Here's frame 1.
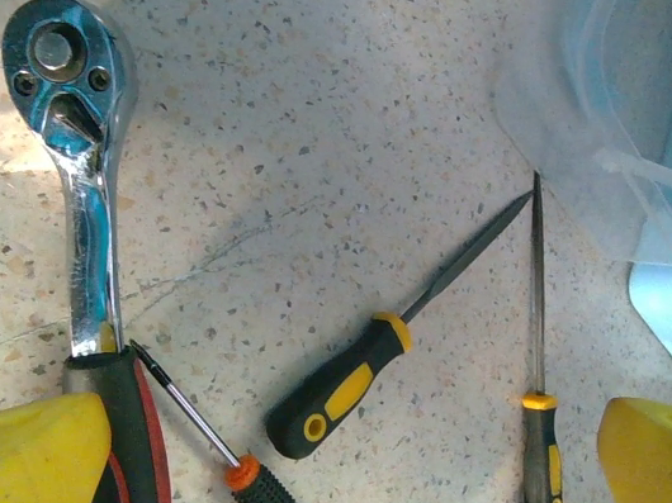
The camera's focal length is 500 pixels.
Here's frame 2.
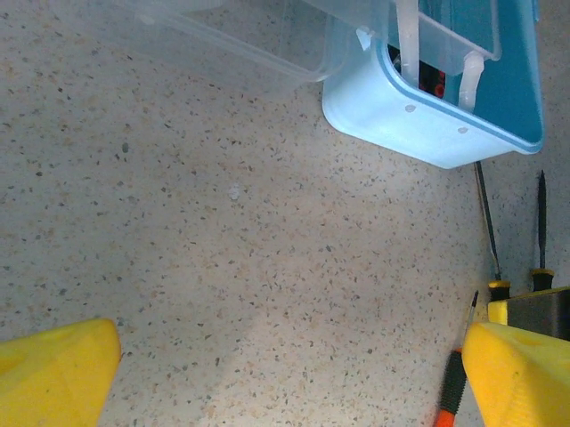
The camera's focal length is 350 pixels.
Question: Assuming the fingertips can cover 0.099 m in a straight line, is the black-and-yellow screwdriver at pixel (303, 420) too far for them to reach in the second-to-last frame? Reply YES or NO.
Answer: NO

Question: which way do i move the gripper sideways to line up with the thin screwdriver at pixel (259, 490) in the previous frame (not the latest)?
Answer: left

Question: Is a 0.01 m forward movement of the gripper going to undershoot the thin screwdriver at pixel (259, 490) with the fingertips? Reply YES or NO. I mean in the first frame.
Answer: YES

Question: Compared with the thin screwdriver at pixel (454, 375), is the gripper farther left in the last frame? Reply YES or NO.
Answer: YES

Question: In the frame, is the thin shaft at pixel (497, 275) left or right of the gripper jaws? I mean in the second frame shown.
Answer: right

